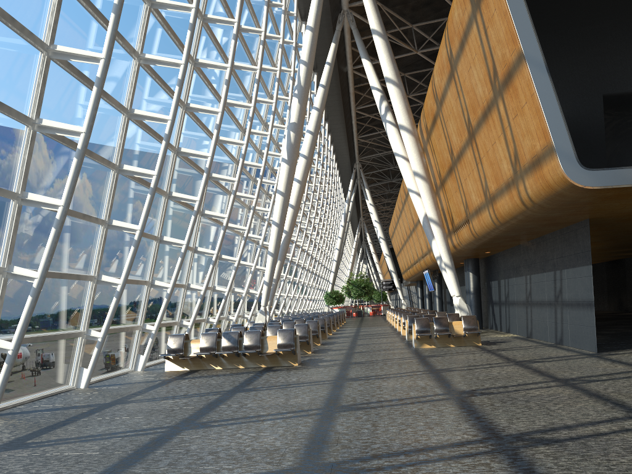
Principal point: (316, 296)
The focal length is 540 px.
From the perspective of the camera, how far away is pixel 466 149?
14.0 metres

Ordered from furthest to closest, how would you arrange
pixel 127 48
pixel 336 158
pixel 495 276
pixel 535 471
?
pixel 336 158, pixel 495 276, pixel 127 48, pixel 535 471

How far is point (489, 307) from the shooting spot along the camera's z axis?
22895mm

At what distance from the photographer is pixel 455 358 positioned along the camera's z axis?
12.7m

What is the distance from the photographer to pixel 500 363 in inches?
445

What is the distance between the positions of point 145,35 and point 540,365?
10171 mm

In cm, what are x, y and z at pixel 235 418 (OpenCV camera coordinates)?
(-104, 158, 702)

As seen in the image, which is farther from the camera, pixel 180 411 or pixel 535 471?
pixel 180 411

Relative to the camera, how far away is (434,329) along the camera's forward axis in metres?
15.9

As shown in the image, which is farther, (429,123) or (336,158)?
(336,158)

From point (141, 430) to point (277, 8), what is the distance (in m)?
18.4

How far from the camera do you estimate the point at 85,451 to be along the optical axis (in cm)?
572

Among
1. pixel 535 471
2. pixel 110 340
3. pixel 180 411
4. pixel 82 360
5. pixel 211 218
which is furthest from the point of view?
pixel 211 218

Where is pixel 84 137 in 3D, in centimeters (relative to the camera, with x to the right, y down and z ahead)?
(-339, -232, 798)

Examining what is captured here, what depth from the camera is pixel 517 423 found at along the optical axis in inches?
234

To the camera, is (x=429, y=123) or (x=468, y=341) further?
(x=429, y=123)

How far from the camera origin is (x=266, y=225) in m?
21.4

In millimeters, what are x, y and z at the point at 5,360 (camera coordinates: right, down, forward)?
(-4926, 1015, 8625)

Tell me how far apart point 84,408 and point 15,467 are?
128 inches

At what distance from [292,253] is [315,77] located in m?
9.60

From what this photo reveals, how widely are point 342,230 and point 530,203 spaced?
41.3 metres

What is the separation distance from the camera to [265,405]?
7.88 metres

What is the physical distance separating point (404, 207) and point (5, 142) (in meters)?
25.6
